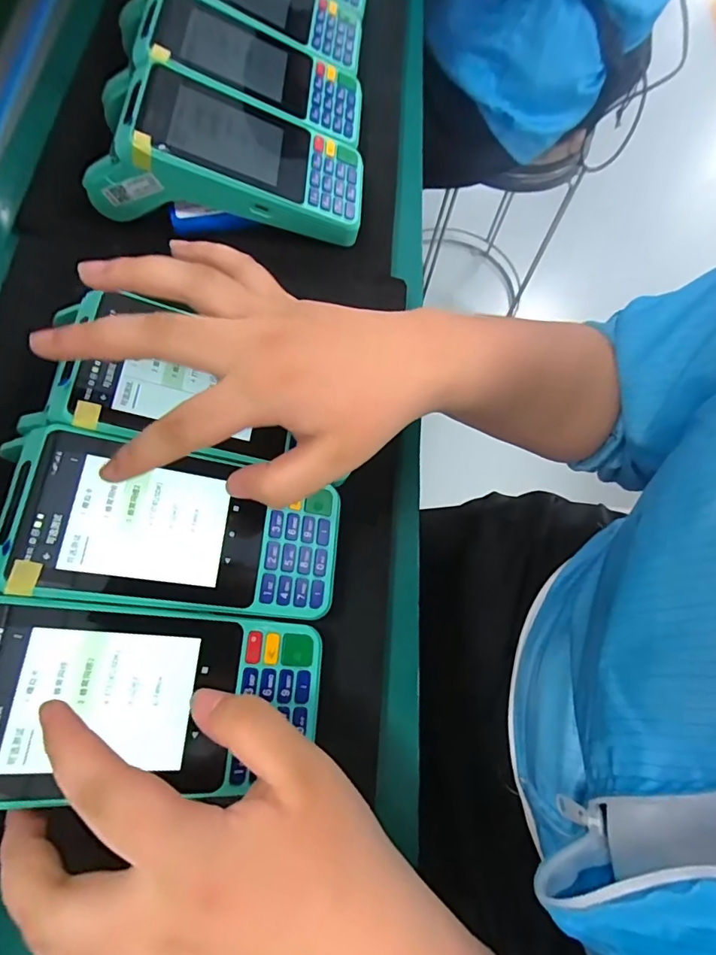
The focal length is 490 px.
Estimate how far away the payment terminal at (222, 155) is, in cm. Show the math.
Endpoints: (115, 130), (358, 234)
Actual span ≈ 16.9 cm
Span in pixels = √((358 - 115)² + (234 - 130)²) = 264 px
Depth = focal length × actual span / span in pixels = 490 × 16.9 / 264 = 31.4 cm
